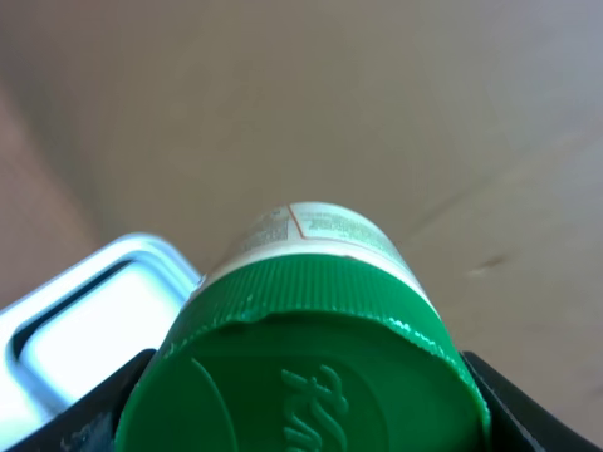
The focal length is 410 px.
How much distance separates the camera from point (221, 138)? (Unit: centimeters) Digits only. -> 29.6
How much distance separates the camera from point (102, 114)? (Unit: centimeters) Digits only. -> 33.1
How much distance separates the camera from point (429, 285)? (Unit: centimeters) Digits only. -> 25.5
How much distance separates the camera from point (52, 323)? (Unit: centimeters) Digits only. -> 18.0
How much distance separates the camera from point (145, 91)? (Unit: centimeters) Digits only. -> 31.4
How much distance separates the camera from point (128, 47)? (Unit: centimeters) Digits only. -> 31.5
Is point (94, 220) less than 16 centimetres out from the lens? -> no
